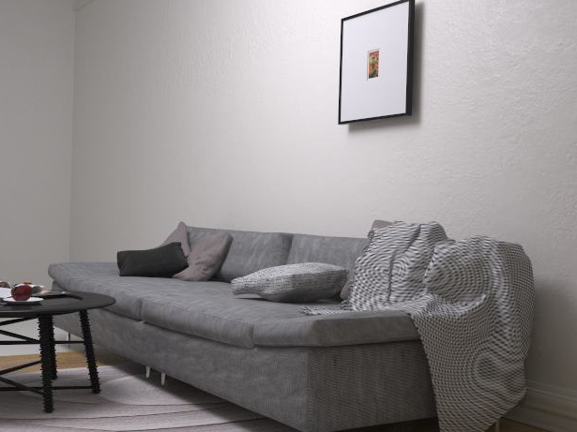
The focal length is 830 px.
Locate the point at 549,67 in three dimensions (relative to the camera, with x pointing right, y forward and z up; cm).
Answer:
(107, 340, 61)

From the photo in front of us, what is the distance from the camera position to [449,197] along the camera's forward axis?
3874 mm

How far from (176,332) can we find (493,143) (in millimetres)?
1625

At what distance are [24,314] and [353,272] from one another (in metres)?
1.39

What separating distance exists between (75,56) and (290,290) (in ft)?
19.2

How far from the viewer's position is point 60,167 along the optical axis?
28.2ft

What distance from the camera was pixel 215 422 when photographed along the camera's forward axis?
3291 millimetres

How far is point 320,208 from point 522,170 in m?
1.51

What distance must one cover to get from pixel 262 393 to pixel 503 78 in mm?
1718

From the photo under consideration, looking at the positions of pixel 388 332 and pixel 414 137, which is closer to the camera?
pixel 388 332

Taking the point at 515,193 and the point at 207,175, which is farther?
the point at 207,175

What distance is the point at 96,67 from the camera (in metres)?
8.07

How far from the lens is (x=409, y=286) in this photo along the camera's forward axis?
10.7 ft

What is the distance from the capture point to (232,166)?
568 centimetres

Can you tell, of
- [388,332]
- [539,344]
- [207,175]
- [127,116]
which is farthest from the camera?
[127,116]

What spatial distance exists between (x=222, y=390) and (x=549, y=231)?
146 cm

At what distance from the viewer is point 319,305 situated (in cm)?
363

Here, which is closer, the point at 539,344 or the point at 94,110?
the point at 539,344

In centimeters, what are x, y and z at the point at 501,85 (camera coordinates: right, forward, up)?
(93, 362, 57)

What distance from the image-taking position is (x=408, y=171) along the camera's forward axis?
13.5ft

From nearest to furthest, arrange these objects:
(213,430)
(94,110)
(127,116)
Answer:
(213,430), (127,116), (94,110)

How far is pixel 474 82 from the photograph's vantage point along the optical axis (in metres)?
3.76

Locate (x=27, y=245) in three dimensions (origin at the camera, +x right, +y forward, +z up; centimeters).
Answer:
(-264, 843, -30)
